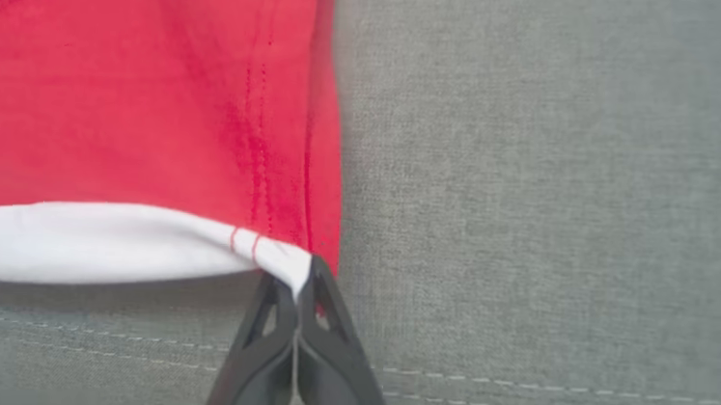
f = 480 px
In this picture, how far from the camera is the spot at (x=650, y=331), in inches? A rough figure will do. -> ~5 in
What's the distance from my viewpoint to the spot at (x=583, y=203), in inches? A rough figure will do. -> ~6 in
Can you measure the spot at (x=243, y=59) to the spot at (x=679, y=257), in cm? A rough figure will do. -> ~14 cm
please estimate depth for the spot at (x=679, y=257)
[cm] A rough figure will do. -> ~13 cm
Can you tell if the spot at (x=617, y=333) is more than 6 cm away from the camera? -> yes
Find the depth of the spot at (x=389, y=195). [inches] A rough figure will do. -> ~6 in
